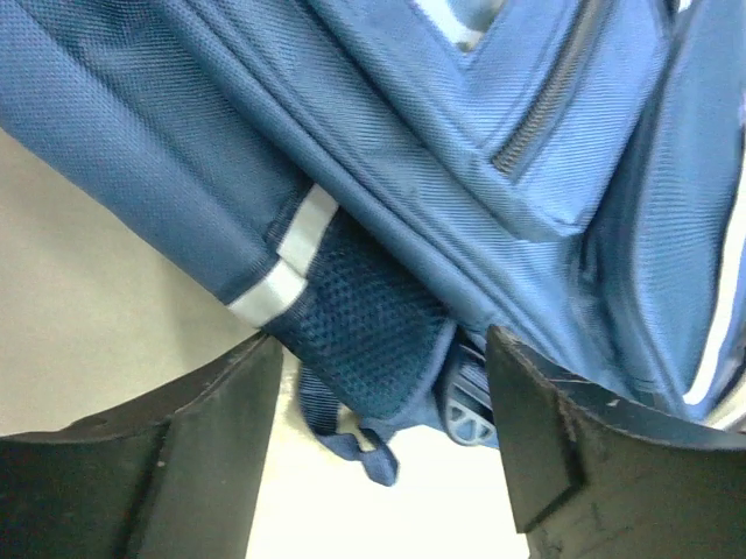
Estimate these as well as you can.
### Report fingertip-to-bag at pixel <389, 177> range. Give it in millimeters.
Around 55 mm

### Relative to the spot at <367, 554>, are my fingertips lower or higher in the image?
Higher

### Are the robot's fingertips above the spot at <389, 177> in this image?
No

